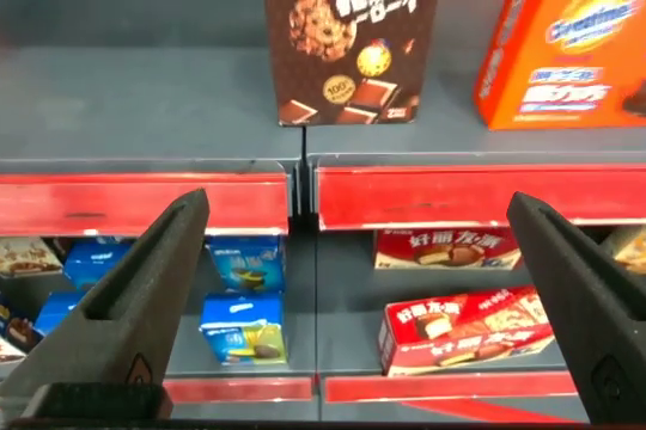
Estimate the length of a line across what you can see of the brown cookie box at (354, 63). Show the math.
True span ≈ 9.1 cm
Opposite edges: (270, 63), (426, 63)
Span in pixels = 426 - 270 = 156 px
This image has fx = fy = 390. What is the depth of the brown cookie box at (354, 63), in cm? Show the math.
Distance from the camera = focal length * true span / span in pixels = 390 * 9.1 / 156 = 22.8 cm
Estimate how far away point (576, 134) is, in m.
0.255
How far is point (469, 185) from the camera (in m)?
0.243
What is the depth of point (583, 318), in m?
0.087
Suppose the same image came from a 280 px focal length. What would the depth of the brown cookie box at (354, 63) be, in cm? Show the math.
Distance from the camera = focal length * true span / span in pixels = 280 * 9.1 / 156 = 16.3 cm
